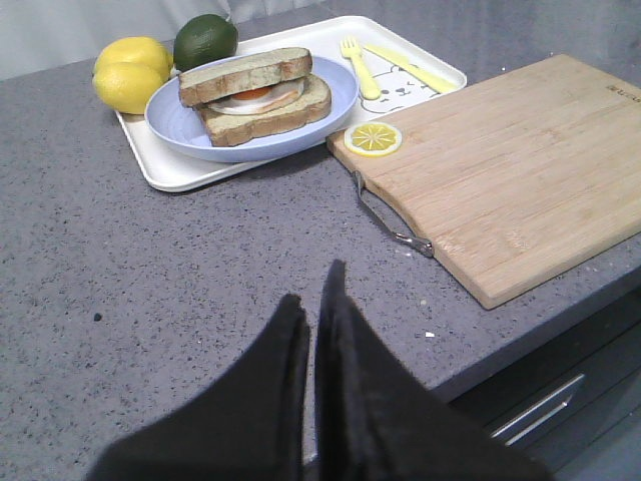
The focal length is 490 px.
1. Where in the image can you see a pale blue plate?
(x=190, y=125)
2. How far apart are the spot at (x=280, y=26) and the spot at (x=613, y=178) in real space, point to point (centimetres)? Just the number.
52.2
